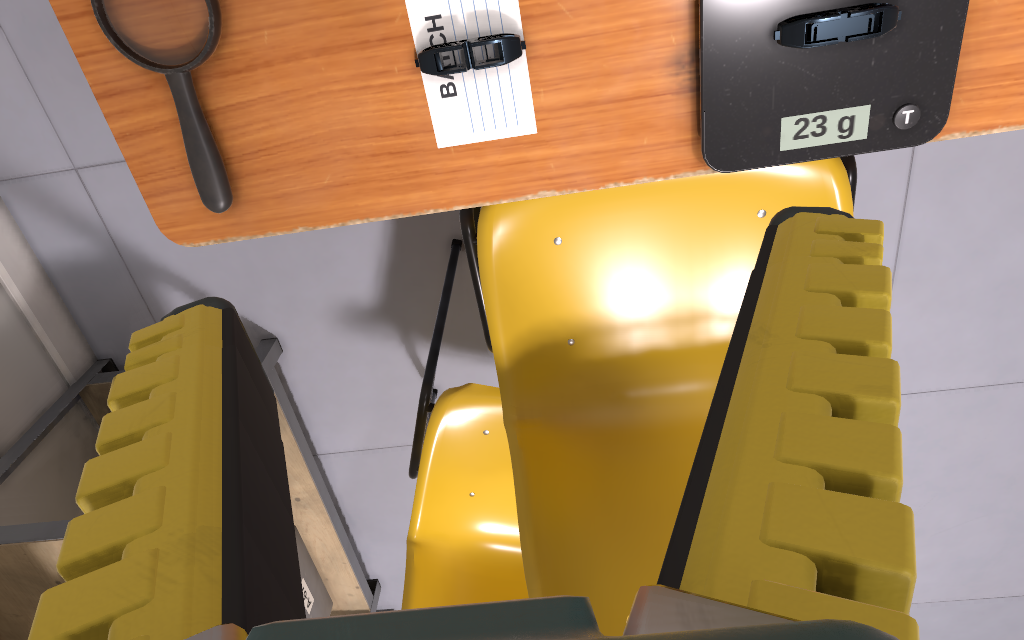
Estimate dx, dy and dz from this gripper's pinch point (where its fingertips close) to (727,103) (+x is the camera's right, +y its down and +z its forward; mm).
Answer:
(153, -150, 323)

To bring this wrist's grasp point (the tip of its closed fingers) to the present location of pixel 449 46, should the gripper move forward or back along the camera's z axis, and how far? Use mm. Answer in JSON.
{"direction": "forward", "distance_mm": 308}

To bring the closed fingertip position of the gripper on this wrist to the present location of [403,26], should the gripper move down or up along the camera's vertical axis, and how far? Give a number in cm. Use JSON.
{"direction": "up", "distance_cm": 20.2}

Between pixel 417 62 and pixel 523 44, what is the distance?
0.075 metres

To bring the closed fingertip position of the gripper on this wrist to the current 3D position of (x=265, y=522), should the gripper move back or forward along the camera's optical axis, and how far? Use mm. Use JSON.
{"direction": "back", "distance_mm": 45}

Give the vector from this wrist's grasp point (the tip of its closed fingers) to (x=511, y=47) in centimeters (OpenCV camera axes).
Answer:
(0.2, -18.3, 31.0)

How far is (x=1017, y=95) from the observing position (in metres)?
0.472

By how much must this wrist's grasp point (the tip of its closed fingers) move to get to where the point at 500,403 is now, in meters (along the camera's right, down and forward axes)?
(-0.016, 0.135, 0.920)

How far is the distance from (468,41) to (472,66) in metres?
0.019

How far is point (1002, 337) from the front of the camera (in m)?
1.454

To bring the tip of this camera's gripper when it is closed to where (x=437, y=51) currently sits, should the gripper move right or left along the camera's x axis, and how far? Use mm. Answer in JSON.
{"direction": "left", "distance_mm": 48}

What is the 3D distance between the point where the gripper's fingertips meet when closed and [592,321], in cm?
70.7

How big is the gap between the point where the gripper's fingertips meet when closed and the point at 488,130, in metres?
0.383

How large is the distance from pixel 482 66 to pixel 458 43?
2.2 centimetres

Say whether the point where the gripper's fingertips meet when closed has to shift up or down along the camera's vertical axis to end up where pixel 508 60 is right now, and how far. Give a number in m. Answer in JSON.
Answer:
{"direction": "up", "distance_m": 0.176}

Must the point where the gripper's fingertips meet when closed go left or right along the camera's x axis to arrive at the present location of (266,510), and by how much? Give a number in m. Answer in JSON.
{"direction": "left", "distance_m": 0.034}

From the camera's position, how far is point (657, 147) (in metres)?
0.500

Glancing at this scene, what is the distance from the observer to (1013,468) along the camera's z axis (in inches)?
65.16

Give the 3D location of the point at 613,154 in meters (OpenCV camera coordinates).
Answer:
(0.077, -0.125, 0.504)

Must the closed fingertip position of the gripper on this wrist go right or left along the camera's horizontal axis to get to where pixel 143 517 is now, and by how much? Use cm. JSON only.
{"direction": "left", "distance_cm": 4.3}
